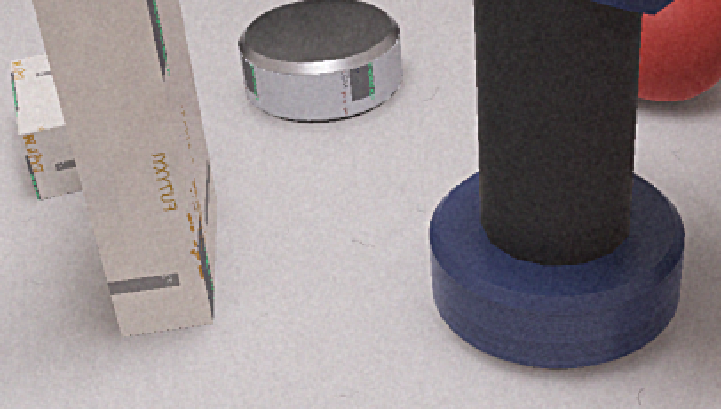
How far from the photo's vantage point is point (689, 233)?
1.507 ft

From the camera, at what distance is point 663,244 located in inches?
15.74

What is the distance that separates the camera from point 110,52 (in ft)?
1.216

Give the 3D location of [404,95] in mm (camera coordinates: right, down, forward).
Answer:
(23, -58, 579)

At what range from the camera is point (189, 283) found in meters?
0.429

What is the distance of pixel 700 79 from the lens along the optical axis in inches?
20.42

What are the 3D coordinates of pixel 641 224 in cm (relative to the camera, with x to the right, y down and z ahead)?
(10.8, 0.8, 41.1)

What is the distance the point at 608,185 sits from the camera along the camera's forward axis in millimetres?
380

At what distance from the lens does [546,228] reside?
1.268 ft

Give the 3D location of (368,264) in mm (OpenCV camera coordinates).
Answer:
(4, 25, 464)

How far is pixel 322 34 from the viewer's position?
56.7 cm

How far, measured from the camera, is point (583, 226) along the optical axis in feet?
1.264
